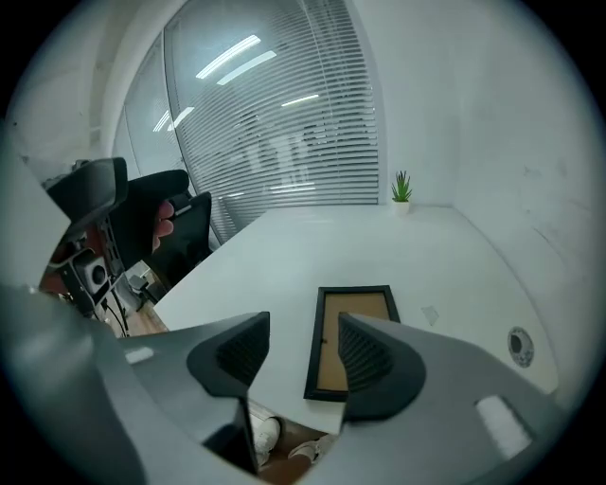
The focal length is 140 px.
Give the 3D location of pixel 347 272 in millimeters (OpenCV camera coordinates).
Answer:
(89, 64, 275)

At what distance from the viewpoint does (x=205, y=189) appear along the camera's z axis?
2.736 feet

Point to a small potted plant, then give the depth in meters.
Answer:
[402, 190], 0.409 meters

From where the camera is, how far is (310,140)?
0.522 m

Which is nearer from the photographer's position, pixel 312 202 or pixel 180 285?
pixel 180 285

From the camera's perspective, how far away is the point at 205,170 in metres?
0.749

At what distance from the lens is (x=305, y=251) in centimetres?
36.1

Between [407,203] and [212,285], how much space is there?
2.030 feet

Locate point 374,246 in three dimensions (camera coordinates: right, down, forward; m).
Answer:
(0.174, 0.015, 0.329)

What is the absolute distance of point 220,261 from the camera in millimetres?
385

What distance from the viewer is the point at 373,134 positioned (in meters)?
0.437

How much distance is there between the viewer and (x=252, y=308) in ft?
0.774

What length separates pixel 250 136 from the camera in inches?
22.52

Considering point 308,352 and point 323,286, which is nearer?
point 308,352

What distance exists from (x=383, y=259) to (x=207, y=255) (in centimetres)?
106.7

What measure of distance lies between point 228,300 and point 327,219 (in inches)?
15.73

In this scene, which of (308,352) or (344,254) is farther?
(344,254)

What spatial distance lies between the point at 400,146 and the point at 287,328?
64.2 centimetres
